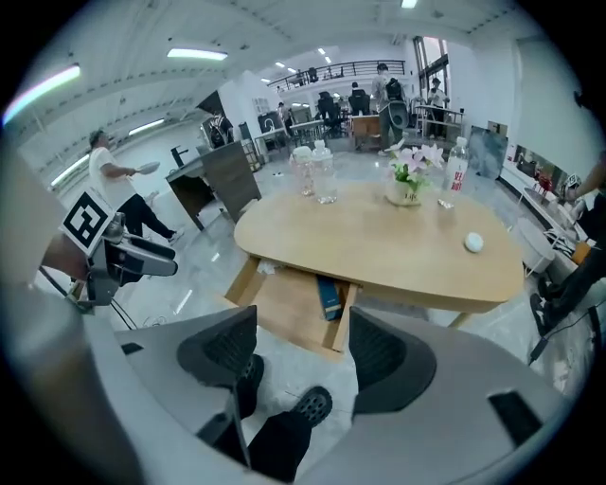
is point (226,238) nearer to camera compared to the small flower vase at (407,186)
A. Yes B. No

B

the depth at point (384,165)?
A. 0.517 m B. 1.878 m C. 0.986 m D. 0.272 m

B

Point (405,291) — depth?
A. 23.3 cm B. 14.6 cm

A

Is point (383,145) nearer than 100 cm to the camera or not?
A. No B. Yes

A

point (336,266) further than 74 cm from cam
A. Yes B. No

B

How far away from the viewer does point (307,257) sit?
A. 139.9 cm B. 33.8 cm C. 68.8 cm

B

